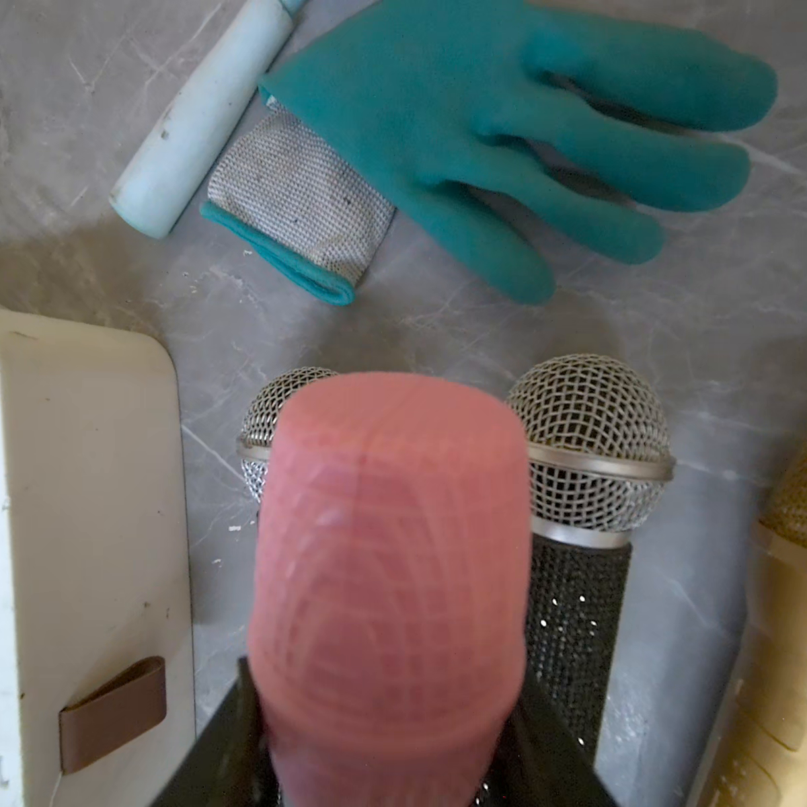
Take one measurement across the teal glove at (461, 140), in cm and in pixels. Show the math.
True size ~ 14.9 cm
Endpoints: (285, 109), (741, 190)
Apparent size = sqrt((741 - 285)**2 + (190 - 109)**2) = 463 px
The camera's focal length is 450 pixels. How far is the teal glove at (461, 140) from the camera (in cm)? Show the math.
Depth = focal length * true size / apparent size = 450 * 14.9 / 463 = 14.5 cm
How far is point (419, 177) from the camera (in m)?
0.160
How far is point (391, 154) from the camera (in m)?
0.159
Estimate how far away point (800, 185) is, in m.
0.143
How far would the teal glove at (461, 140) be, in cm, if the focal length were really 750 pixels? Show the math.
Depth = focal length * true size / apparent size = 750 * 14.9 / 463 = 24.1 cm
